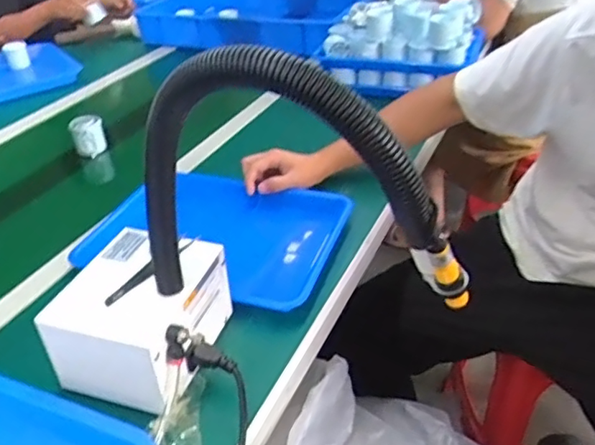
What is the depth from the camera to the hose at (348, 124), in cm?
45.0
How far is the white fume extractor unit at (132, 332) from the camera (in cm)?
61.3
